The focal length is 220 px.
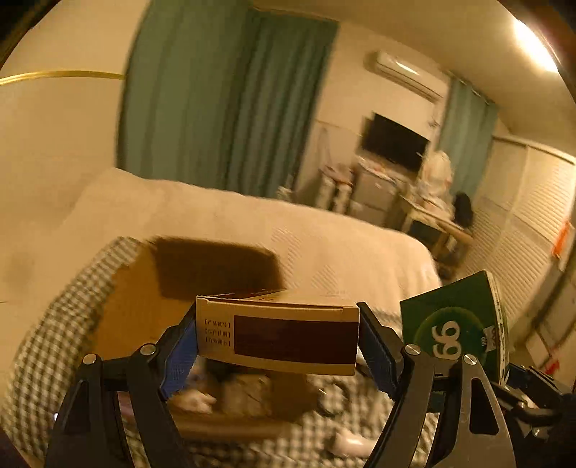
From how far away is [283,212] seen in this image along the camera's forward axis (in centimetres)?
67.3

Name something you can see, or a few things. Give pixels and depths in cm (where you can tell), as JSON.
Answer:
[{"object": "checked cloth", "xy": [47, 346]}, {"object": "dark brown panel", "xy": [277, 337], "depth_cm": 8.8}, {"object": "open brown cardboard box", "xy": [144, 306], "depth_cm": 29.1}]

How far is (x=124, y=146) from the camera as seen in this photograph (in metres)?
0.77

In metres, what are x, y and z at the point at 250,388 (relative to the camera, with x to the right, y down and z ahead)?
(-0.043, 0.210, 0.278)

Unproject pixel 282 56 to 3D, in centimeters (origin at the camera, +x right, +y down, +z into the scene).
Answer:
(3.2, -196.1, 166.9)

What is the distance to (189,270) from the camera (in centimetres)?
36.0

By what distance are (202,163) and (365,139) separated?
162.9cm

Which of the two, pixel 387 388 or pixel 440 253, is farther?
pixel 440 253

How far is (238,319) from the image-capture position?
94 mm

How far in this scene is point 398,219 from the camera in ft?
6.65

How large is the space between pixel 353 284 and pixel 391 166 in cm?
203.1

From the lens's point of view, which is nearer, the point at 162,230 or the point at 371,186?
the point at 162,230

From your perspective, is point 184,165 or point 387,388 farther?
point 184,165

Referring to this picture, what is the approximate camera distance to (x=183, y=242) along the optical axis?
33.1cm

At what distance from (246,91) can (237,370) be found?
239.3 centimetres

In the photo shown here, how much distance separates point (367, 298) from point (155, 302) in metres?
0.46

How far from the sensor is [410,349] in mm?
73

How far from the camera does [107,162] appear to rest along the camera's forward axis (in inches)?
27.31
